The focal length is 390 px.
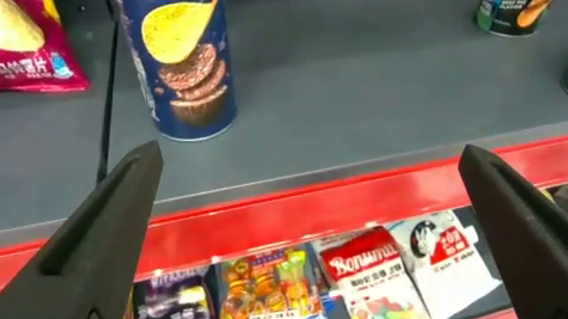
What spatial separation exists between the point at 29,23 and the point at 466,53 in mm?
402

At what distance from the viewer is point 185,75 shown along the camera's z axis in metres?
0.266

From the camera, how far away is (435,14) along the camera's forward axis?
1.500 ft

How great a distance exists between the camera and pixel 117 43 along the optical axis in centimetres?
41.4

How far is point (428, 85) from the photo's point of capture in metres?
0.354

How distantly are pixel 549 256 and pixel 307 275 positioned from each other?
22.45 inches

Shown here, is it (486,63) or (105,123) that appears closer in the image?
(105,123)

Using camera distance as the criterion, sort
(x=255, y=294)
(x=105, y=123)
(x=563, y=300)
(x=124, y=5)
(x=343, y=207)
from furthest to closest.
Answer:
1. (x=255, y=294)
2. (x=105, y=123)
3. (x=343, y=207)
4. (x=124, y=5)
5. (x=563, y=300)

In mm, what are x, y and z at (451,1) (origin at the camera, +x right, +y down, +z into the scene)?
(201, -189, 480)

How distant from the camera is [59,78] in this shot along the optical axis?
0.353m

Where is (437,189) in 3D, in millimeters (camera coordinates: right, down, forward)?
(115, 23, 294)

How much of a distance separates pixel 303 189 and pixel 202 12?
130 millimetres

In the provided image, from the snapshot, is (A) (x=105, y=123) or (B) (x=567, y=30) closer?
(A) (x=105, y=123)

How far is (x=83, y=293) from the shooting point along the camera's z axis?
77 mm

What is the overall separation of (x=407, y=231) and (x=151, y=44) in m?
0.555

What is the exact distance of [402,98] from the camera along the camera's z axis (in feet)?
1.113

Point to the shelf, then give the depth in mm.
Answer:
[382, 84], 357 mm

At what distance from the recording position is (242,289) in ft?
1.998
